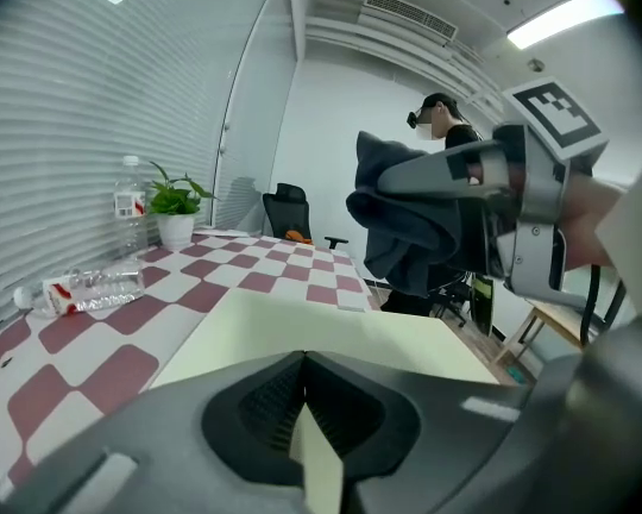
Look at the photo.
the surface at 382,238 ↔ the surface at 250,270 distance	12.6 in.
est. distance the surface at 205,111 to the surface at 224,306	28.6 in.
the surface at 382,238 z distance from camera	6.8 in.
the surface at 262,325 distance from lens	6.5 in.
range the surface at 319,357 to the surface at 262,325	3.5 in.
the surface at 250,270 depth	15.5 in.
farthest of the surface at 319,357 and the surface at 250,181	The surface at 250,181.
